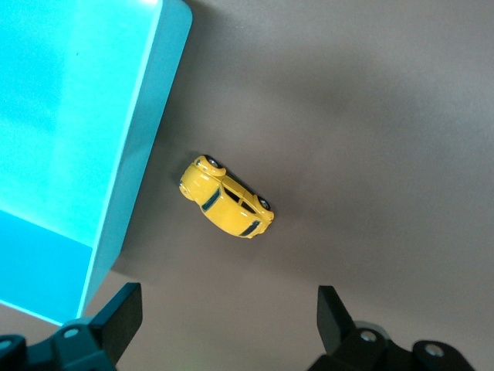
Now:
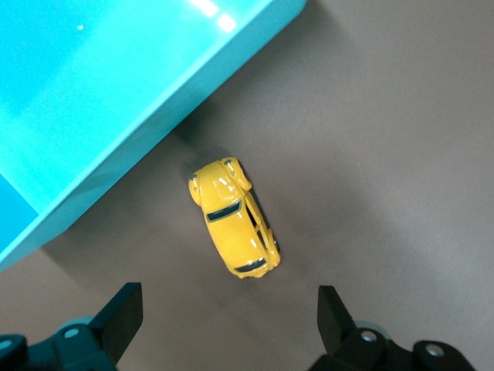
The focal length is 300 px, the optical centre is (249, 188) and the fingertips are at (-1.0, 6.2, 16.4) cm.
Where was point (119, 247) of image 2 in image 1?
[159, 250]
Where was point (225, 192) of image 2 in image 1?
[206, 186]
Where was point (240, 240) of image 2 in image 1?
[231, 216]
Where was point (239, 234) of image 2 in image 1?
[229, 212]
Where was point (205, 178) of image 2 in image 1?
[188, 181]
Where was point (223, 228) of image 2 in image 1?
[215, 212]
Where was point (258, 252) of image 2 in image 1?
[250, 218]
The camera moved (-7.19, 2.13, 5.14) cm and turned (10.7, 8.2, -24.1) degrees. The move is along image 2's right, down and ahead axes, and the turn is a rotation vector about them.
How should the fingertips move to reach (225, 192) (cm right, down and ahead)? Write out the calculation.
Match in image 1: (206, 186)
Lens distortion: small
Corrected for the turn = (206, 186) rotated by (-10.7, -8.2, 24.1) degrees = (154, 214)
Parallax in x = 154 - 225 = -71 px
Pixels from centre = 154 - 249 = -95 px
Depth = (focal length × move right - pixels from centre × move ahead) / parallax = (300 × (-7.19) - (-95) × 5.14) / (-71) = (-2157 - (-488.3)) / (-71) = -1668.7 / (-71) = 23.5 cm
Right of the camera = (x - centre x) × depth / focal length = (225 - 249) × 23.5 / 300 = -1.9 cm
Down from the camera = (y - centre y) × depth / focal length = (192 - 188) × 23.5 / 300 = 0.3 cm
From the fingertips = (right, down, depth) - fingertips = (-1.9, 0.3, 23.5) - (-1.0, 6.2, 16.4) = (-0.9, -5.9, 7.1) cm
Between the fingers? no
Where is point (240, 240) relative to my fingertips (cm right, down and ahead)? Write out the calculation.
Match in image 1: (231, 216)
Lens distortion: small
Corrected for the turn = (231, 216) rotated by (-10.7, -8.2, 24.1) degrees = (164, 254)
Parallax in x = 164 - 240 = -76 px
Pixels from centre = 164 - 249 = -85 px
Depth = (focal length × move right - pixels from centre × move ahead) / parallax = (300 × (-7.19) - (-85) × 5.14) / (-76) = (-2157 - (-436.9)) / (-76) = -1720.1 / (-76) = 22.6 cm
Right of the camera = (x - centre x) × depth / focal length = (240 - 249) × 22.6 / 300 = -0.7 cm
Down from the camera = (y - centre y) × depth / focal length = (240 - 188) × 22.6 / 300 = 3.9 cm
From the fingertips = (right, down, depth) - fingertips = (-0.7, 3.9, 22.6) - (-1.0, 6.2, 16.4) = (0.3, -2.3, 6.2) cm
Between the fingers? no
